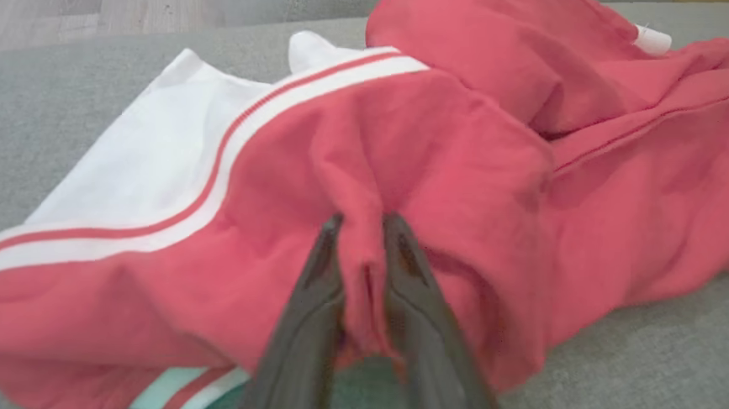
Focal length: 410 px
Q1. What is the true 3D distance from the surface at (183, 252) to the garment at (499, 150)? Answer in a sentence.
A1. From the surface at (183, 252) to the garment at (499, 150) it is 0.085 metres.

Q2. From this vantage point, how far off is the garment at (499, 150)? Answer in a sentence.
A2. In this image, the depth of the garment at (499, 150) is roughly 0.107 metres.

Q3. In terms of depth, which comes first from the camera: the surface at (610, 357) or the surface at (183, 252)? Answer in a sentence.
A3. Between the surface at (610, 357) and the surface at (183, 252), the lens is nearest to the surface at (183, 252).

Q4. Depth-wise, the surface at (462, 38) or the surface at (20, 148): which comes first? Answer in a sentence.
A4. When the surface at (462, 38) and the surface at (20, 148) are compared by distance to the camera, the closer is the surface at (462, 38).

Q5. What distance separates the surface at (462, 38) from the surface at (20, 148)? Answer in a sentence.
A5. Measured point to point, the surface at (462, 38) and the surface at (20, 148) are 0.175 metres apart.

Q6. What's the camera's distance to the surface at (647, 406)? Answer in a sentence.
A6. The depth of the surface at (647, 406) is 0.118 metres.

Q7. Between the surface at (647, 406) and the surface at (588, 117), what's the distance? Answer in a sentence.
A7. The real-world distance between the surface at (647, 406) and the surface at (588, 117) is approximately 0.096 metres.

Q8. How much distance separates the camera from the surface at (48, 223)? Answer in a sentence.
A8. The depth of the surface at (48, 223) is 0.125 metres.

